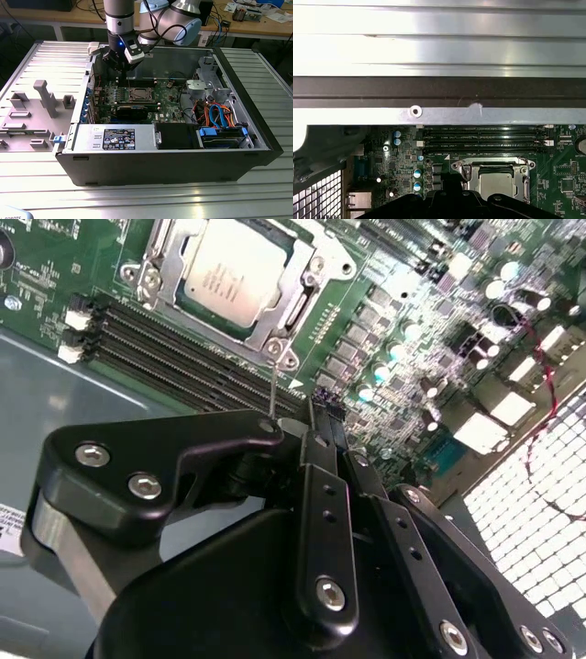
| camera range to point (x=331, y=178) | 159 mm |
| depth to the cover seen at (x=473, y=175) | 210 mm |
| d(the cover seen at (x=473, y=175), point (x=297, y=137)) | 181 mm |
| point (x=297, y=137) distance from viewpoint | 69 mm |
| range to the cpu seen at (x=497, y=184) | 209 mm |
